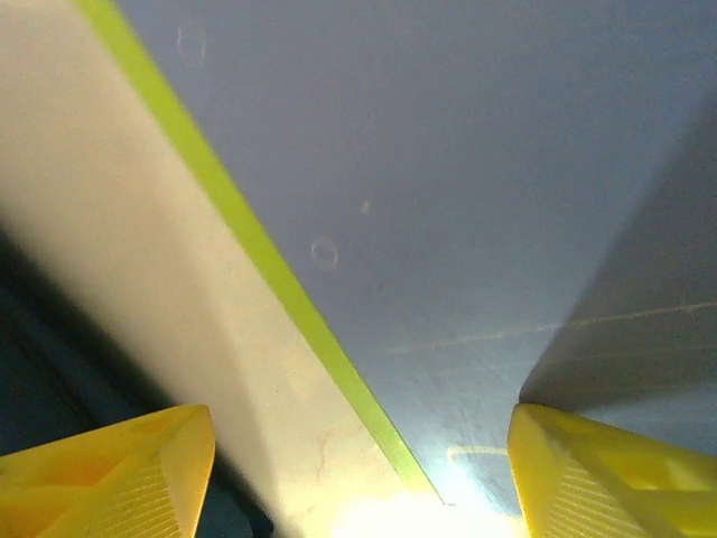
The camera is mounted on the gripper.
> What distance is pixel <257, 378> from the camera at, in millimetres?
145 mm
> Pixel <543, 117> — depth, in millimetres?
61 mm
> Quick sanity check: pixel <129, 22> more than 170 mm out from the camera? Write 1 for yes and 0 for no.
0
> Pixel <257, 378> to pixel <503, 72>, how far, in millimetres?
118 mm
